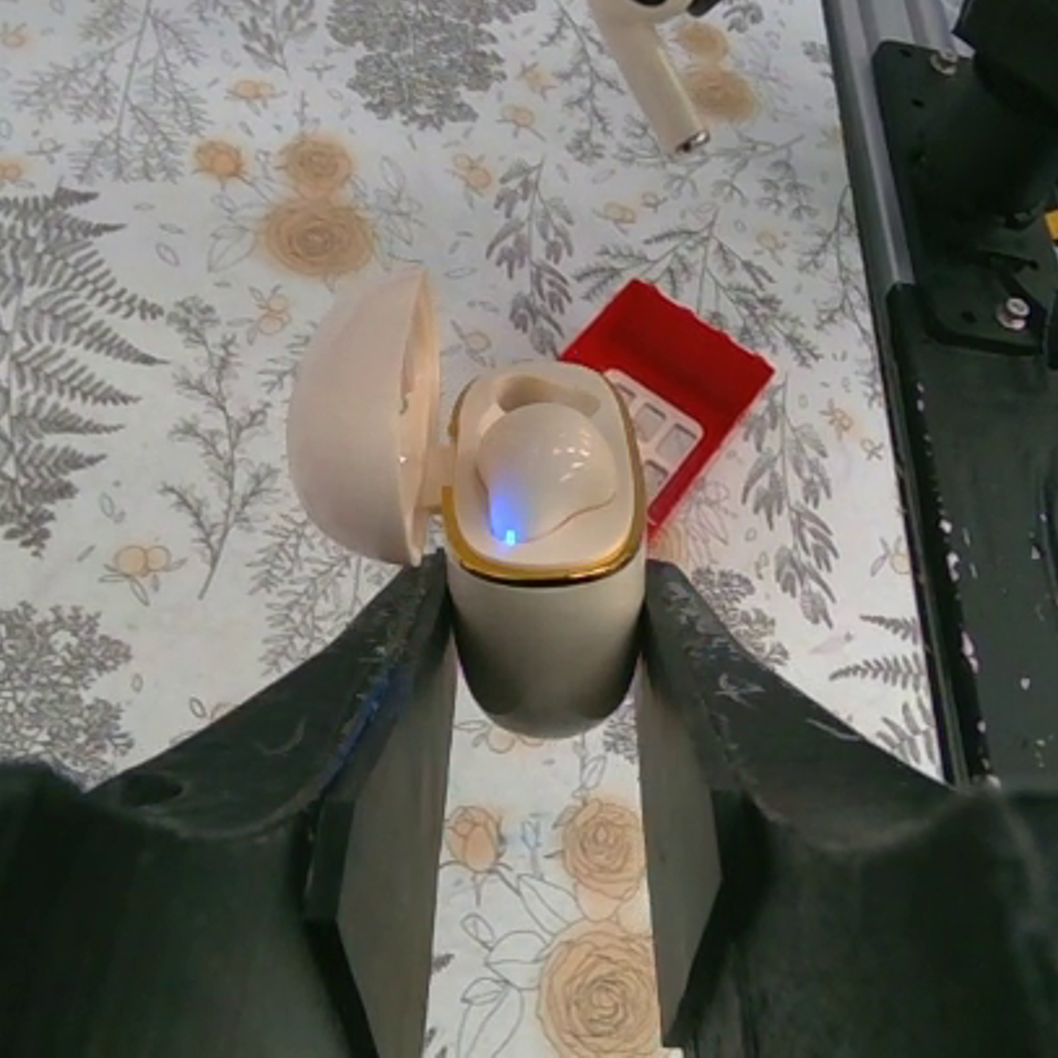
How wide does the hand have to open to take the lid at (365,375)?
15 mm
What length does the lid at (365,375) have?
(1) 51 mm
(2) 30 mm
(2) 30 mm
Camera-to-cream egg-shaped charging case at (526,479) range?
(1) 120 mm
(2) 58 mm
(1) 120 mm
